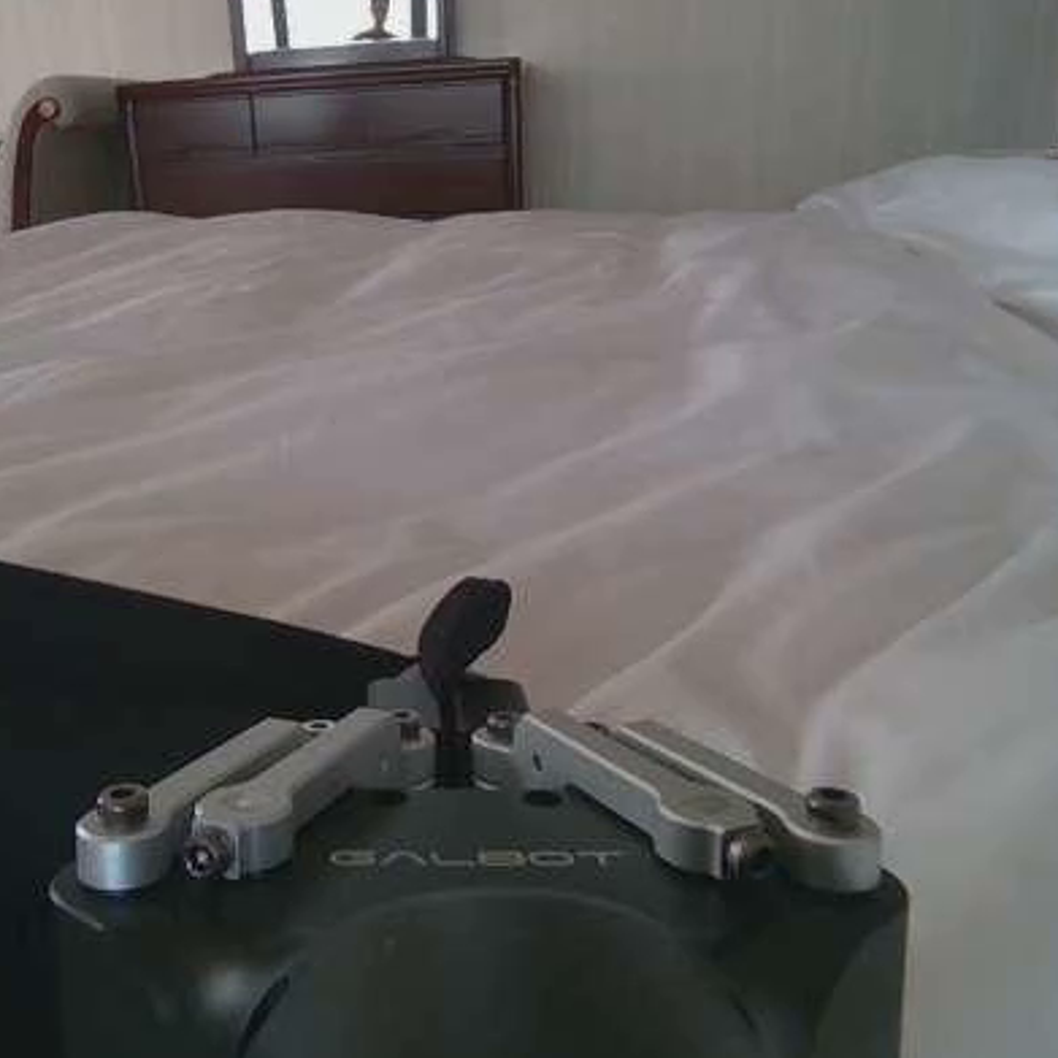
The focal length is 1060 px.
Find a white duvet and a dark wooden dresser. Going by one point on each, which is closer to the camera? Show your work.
White duvet: pixel (837, 515), depth ≈ 40.0 cm
Dark wooden dresser: pixel (396, 136), depth ≈ 295.5 cm
Comparison: 40.0 < 295.5
Closer: white duvet
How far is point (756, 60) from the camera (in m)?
3.19
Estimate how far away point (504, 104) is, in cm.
288.1
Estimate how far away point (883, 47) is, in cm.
311.7
